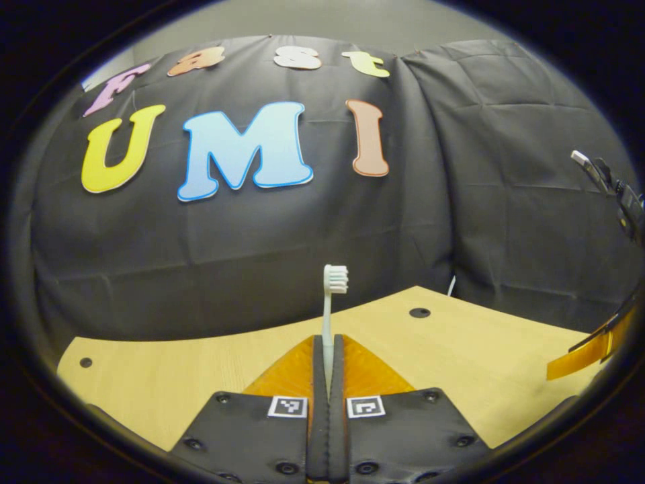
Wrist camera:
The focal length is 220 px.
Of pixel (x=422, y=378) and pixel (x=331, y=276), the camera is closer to pixel (x=331, y=276).
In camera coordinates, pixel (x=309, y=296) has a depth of 0.597 m.
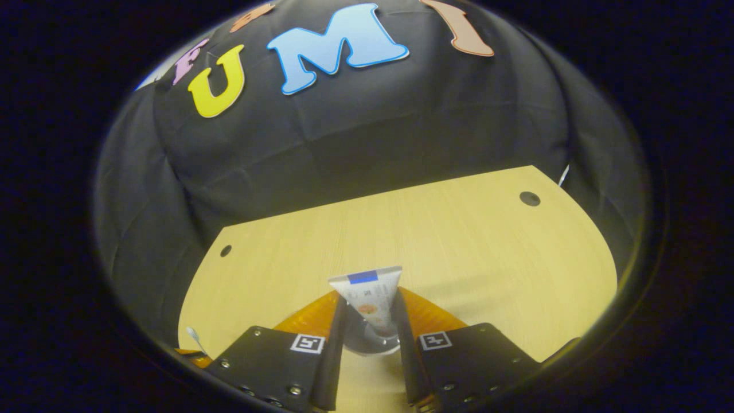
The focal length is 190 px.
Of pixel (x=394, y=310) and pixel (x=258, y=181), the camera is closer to pixel (x=394, y=310).
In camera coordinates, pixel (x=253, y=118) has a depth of 0.406 m.
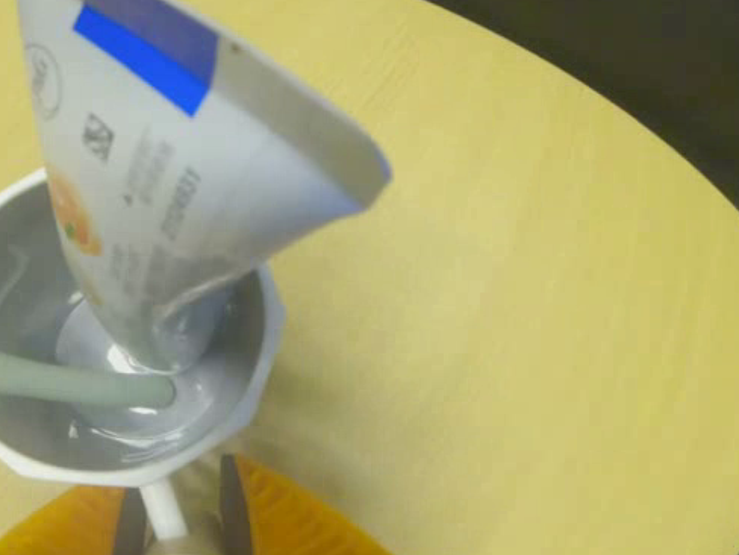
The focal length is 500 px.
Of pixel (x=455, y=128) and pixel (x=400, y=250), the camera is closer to pixel (x=400, y=250).
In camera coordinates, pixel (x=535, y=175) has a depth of 0.292 m.
